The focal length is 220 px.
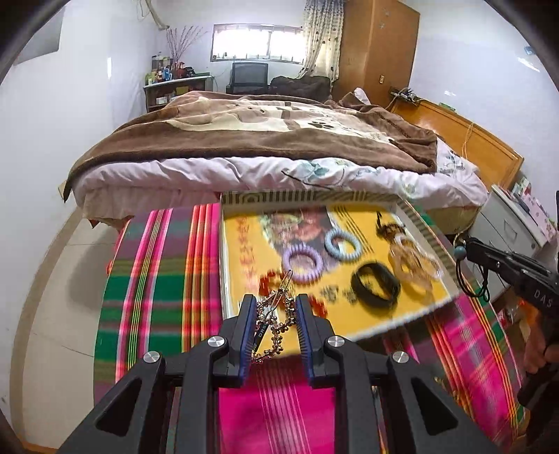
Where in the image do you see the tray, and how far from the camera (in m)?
(307, 199), 0.340 m

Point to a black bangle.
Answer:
(376,285)

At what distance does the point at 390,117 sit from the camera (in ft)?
4.151

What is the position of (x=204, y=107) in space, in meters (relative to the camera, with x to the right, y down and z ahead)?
(-0.365, -0.685, 0.874)

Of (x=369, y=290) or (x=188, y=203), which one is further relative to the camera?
(x=188, y=203)

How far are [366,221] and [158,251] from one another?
325mm

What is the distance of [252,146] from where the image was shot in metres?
0.615

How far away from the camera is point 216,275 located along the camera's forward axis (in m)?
0.245

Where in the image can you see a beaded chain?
(276, 325)

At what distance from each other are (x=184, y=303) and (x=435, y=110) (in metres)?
2.092

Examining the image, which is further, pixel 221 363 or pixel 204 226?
pixel 204 226

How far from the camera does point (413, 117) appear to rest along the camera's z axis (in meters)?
1.427

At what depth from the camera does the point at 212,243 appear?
10.98 inches

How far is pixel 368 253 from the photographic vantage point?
0.944 ft

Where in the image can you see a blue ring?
[342,245]

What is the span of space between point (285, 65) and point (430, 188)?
2.387m

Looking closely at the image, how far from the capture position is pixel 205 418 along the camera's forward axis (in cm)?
4.0

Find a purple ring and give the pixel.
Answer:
(303, 263)

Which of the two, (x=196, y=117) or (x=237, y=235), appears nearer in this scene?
(x=237, y=235)

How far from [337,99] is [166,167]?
2355mm

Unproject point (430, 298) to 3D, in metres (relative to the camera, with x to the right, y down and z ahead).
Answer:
(0.218, 0.076, 0.242)

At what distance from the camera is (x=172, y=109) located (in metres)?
0.770

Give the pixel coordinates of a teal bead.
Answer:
(460, 250)
